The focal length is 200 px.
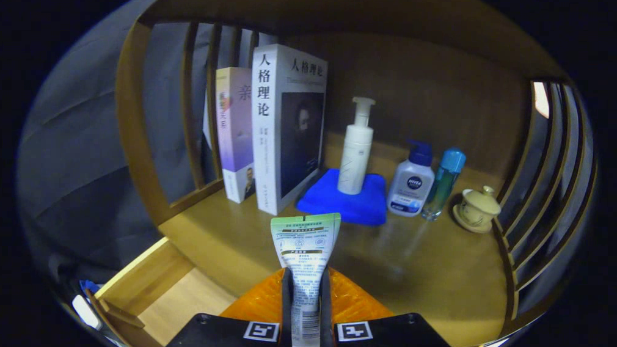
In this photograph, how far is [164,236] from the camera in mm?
241

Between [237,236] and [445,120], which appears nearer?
[237,236]

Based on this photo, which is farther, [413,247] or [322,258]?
[413,247]

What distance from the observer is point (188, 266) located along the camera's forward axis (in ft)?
0.869

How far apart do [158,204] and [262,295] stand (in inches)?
9.93

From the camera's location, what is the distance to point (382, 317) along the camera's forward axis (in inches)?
2.55

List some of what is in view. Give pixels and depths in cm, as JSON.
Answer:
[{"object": "tube", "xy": [305, 256], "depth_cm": 12.6}]

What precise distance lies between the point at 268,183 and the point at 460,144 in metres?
0.346

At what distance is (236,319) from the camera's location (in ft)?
0.191

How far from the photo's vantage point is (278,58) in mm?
191

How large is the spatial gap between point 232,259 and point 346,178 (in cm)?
21.8

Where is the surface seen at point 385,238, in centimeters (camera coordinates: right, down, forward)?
(10.7, 10.1, 24.7)

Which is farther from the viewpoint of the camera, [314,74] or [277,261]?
[314,74]

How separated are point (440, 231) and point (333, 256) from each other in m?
0.182

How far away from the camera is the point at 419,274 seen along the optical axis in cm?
18.3

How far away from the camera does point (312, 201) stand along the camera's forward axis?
0.984ft

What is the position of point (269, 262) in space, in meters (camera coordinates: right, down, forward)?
(-0.046, 0.117, 0.207)

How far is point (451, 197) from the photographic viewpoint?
12.88 inches
